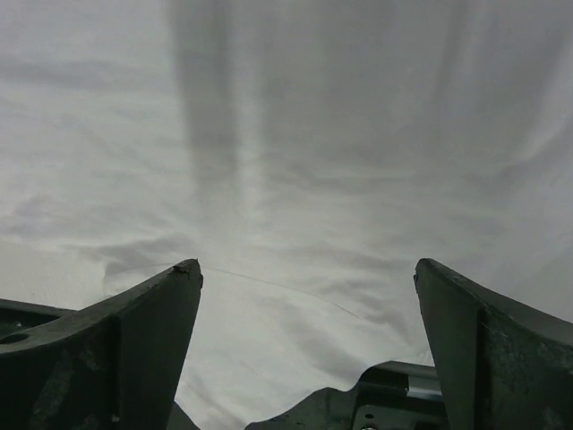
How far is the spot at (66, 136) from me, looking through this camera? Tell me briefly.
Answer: In this image, the depth of the spot at (66, 136) is roughly 19.9 cm.
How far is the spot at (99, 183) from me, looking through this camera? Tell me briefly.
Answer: In this image, the depth of the spot at (99, 183) is roughly 21.2 cm.
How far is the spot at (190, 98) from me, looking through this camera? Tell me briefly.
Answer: In this image, the depth of the spot at (190, 98) is roughly 17.6 cm.
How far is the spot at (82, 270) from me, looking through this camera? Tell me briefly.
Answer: In this image, the depth of the spot at (82, 270) is roughly 25.3 cm.
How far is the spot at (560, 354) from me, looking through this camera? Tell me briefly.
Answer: In this image, the depth of the spot at (560, 354) is roughly 6.1 cm.
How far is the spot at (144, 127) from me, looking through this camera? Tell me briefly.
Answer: In this image, the depth of the spot at (144, 127) is roughly 18.8 cm.
